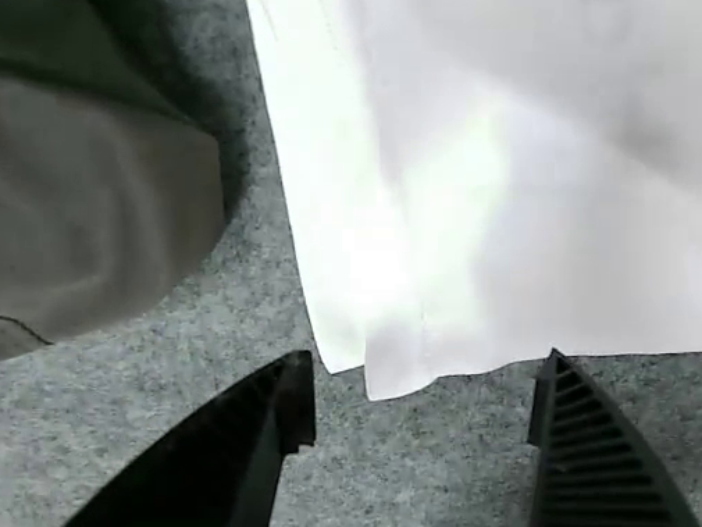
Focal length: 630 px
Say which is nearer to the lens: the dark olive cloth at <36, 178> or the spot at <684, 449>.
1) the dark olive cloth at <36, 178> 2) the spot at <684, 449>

1) the dark olive cloth at <36, 178>

